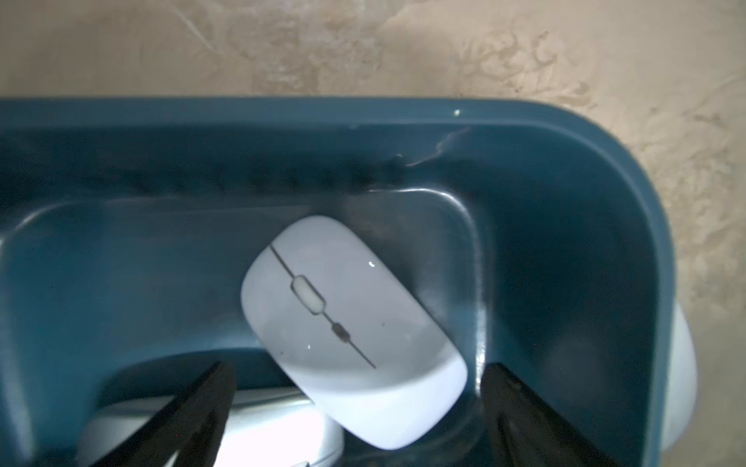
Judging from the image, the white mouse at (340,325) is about 9.6 centimetres long.
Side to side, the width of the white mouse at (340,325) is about 5.5 centimetres.
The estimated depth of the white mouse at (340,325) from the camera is 10.3 centimetres.
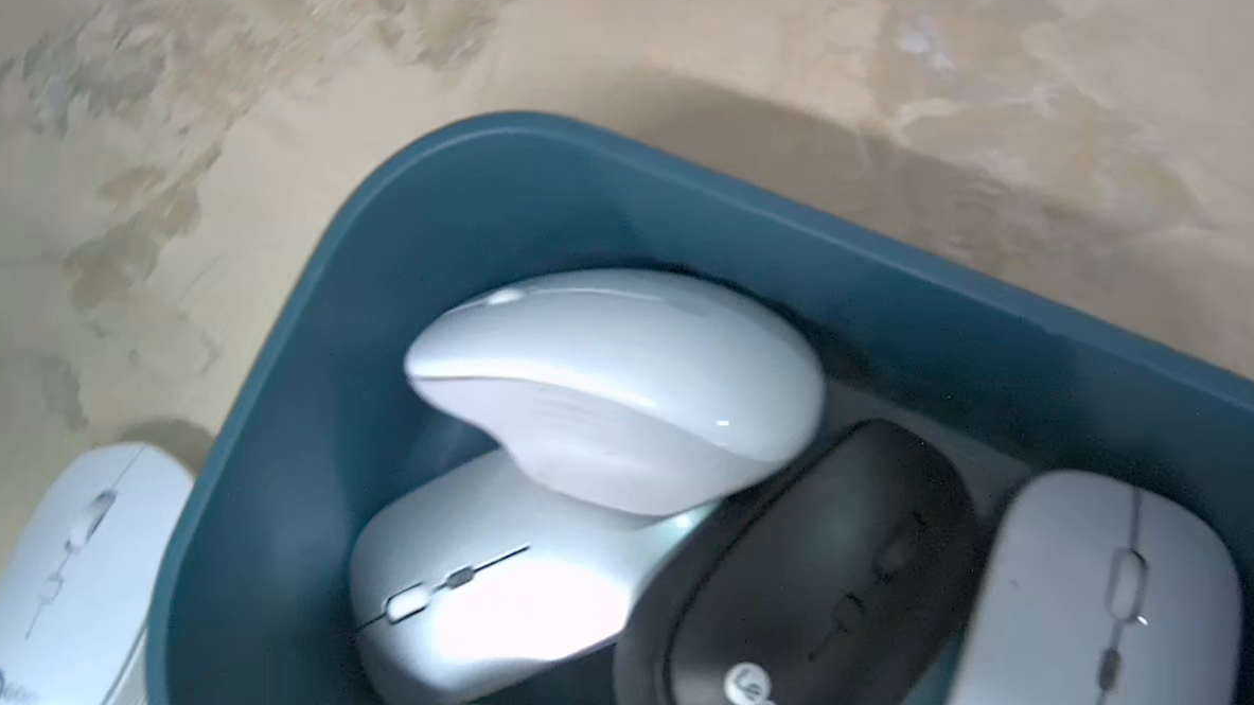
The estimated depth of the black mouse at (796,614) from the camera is 16.4 centimetres.
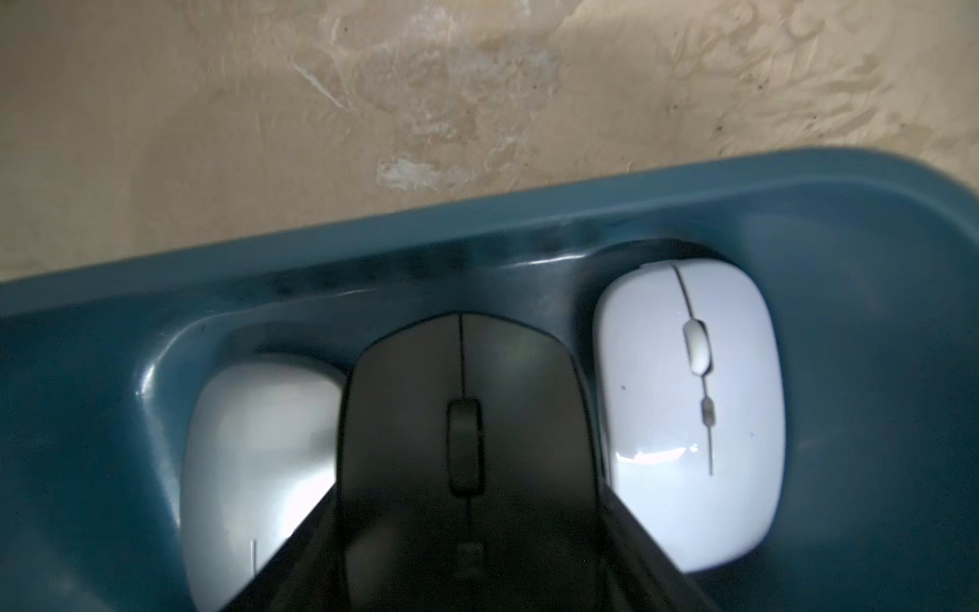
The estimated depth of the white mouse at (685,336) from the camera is 10.3 centimetres.
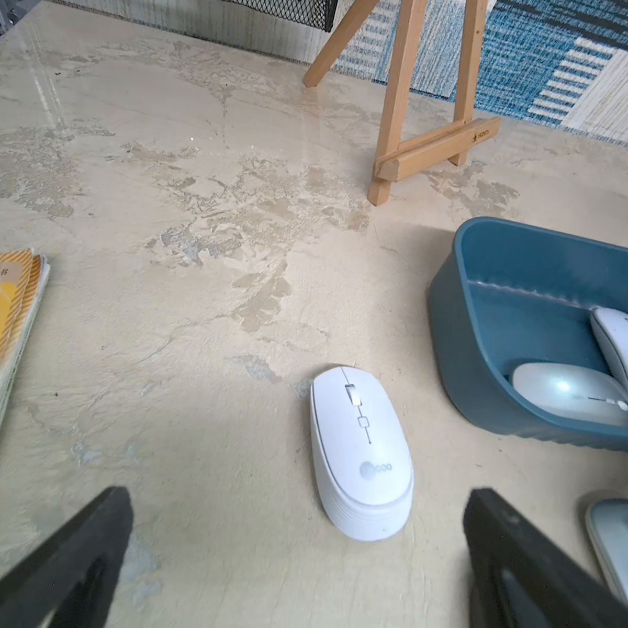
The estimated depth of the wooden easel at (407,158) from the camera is 32.0 centimetres.
